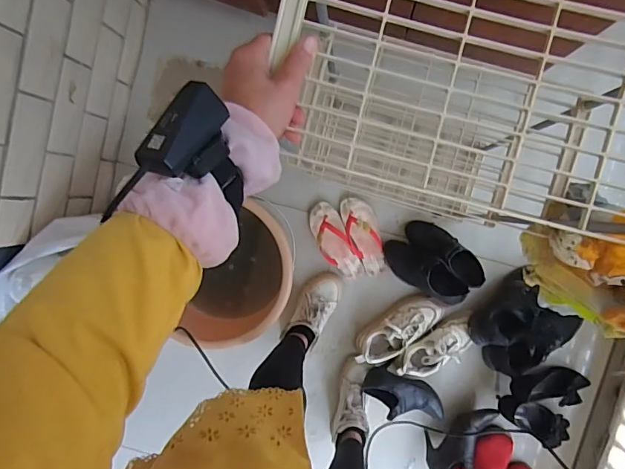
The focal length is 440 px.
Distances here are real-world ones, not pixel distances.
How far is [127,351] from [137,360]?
0.010m

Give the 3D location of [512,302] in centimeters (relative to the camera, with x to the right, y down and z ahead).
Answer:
(52.5, 17.8, 112.2)

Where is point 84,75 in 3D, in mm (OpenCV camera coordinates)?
(-548, -383, 1103)

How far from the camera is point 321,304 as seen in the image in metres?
1.208

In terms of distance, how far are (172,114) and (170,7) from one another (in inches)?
44.55

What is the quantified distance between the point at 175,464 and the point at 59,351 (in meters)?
0.337

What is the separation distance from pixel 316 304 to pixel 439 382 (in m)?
0.410

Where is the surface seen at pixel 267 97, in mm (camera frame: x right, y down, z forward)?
(-37, -115, 374)

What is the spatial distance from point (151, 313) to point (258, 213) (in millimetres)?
629

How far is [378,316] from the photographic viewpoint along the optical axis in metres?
1.258

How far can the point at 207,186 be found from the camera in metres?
0.328

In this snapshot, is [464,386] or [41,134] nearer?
[41,134]

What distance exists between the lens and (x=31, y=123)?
0.975m

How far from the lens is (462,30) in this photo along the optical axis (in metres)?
0.404

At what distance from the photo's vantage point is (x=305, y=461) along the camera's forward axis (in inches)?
22.40

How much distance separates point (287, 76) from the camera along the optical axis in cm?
38.5

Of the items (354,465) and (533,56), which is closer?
(533,56)

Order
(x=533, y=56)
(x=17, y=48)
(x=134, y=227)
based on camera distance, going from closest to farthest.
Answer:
1. (x=134, y=227)
2. (x=533, y=56)
3. (x=17, y=48)

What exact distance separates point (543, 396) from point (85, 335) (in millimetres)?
1302

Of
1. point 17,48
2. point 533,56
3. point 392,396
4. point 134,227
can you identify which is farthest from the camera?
point 392,396

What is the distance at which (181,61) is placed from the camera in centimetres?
129.2

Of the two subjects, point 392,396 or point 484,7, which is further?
point 392,396

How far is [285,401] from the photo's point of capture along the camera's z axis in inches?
27.64
